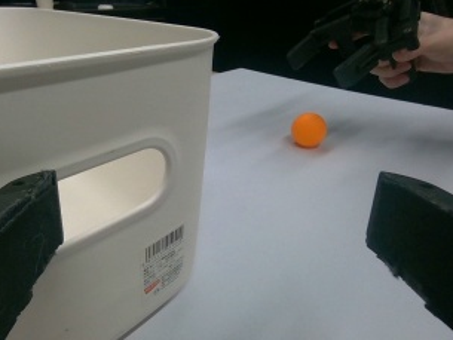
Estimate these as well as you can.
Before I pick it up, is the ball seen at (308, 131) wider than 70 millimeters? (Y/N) N
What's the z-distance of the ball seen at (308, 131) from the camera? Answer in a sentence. The ball seen at (308, 131) lies at roughly 37.2 centimeters from the camera.
